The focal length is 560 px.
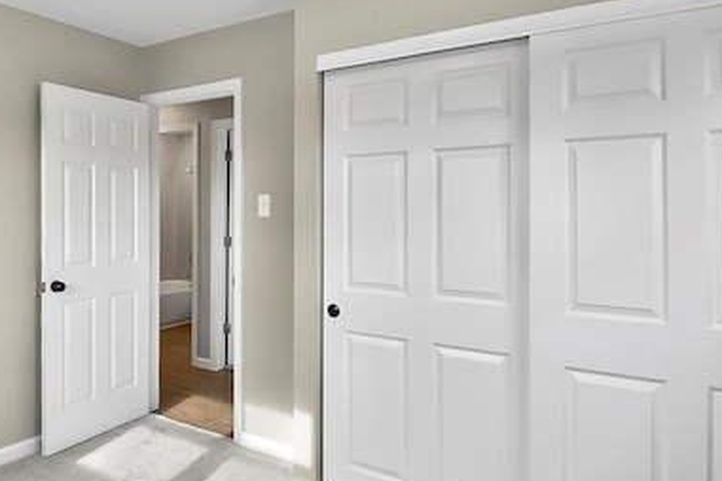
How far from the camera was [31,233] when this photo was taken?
2931mm

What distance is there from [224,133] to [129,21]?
1.45 metres

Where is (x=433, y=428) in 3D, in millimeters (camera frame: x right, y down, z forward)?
(279, 771, 2382)

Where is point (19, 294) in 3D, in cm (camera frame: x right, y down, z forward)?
(-190, 30, 289)

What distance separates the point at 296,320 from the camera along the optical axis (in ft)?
8.69

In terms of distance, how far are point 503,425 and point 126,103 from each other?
108 inches

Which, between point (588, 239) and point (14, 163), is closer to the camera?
point (588, 239)

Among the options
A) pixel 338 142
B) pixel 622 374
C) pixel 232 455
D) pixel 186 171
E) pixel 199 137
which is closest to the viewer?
pixel 622 374

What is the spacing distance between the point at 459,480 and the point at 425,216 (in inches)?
41.8

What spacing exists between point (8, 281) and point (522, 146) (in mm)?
2657

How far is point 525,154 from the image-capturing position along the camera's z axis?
2.19m

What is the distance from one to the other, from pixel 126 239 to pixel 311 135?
1573 mm

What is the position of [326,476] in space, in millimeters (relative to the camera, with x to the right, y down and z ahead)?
(-170, 1087, 2610)

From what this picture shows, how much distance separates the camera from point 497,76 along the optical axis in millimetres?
2232

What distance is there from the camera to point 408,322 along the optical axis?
2415 millimetres

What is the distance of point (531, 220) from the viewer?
2.14m

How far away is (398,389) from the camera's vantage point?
244 centimetres

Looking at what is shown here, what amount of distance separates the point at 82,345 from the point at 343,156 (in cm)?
194

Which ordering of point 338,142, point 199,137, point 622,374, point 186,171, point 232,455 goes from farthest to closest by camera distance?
point 186,171, point 199,137, point 232,455, point 338,142, point 622,374

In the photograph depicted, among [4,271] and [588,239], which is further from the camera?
[4,271]

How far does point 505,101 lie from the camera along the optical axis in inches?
87.4

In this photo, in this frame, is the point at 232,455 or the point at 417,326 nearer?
the point at 417,326

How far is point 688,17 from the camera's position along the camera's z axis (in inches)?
76.3
